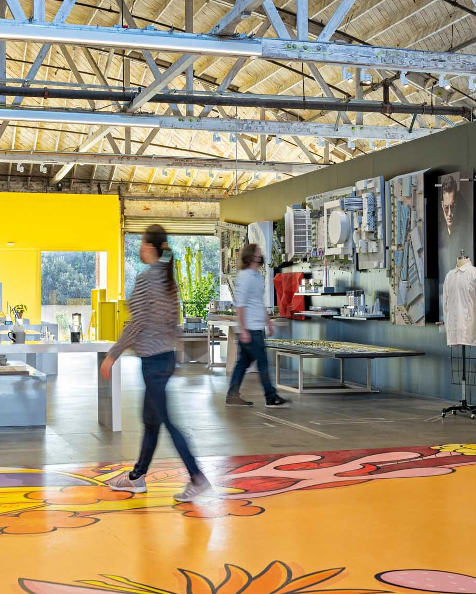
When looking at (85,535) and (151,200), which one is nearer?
(85,535)

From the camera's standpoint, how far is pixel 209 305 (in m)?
16.2

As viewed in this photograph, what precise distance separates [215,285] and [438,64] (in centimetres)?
1001

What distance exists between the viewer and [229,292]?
1740 centimetres

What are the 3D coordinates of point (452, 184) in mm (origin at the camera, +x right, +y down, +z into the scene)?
(2252, -1182, 9840)

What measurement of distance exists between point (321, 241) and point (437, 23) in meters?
3.63

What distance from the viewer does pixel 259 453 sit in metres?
6.72

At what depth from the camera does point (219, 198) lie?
26.6 meters

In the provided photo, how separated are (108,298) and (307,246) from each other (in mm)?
9984

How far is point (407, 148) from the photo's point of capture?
11206 mm

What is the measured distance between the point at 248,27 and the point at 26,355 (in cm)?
679

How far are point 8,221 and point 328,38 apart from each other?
1398 cm

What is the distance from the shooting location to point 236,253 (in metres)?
17.7

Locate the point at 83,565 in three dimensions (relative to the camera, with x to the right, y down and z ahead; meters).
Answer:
(-0.65, 1.13, 3.98)

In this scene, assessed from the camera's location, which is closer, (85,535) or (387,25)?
(85,535)

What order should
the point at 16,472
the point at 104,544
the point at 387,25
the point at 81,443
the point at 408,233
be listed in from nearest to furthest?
1. the point at 104,544
2. the point at 16,472
3. the point at 81,443
4. the point at 408,233
5. the point at 387,25

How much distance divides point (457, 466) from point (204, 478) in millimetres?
1947

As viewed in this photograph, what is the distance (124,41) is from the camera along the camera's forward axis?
963cm

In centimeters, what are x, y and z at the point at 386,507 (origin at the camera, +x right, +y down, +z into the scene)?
(80, 113, 504)

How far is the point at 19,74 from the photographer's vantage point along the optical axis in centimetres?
2047

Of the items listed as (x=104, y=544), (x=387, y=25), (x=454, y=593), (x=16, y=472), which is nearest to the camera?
(x=454, y=593)

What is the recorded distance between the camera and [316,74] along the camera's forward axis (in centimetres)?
1542

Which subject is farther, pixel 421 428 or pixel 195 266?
pixel 195 266
